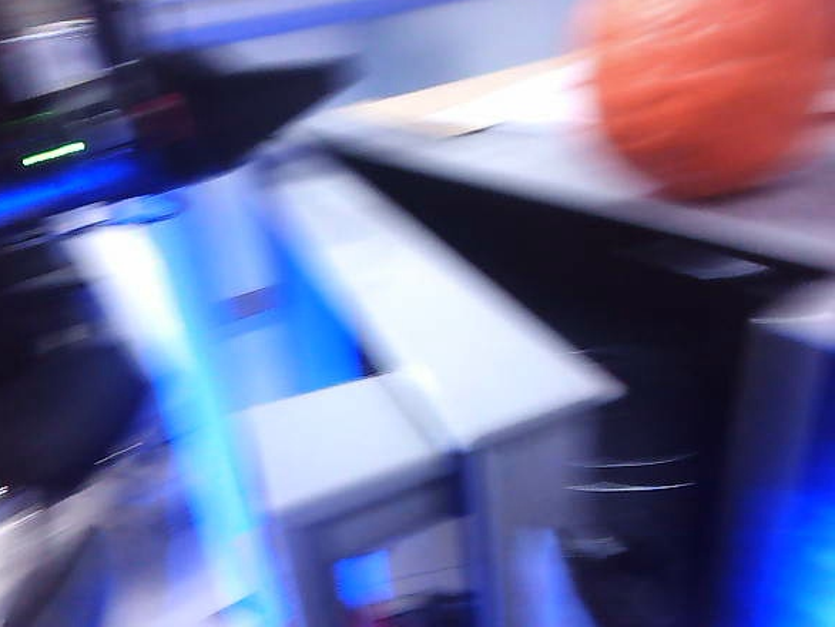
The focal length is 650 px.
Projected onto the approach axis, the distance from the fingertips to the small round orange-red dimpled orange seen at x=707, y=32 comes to 4in.
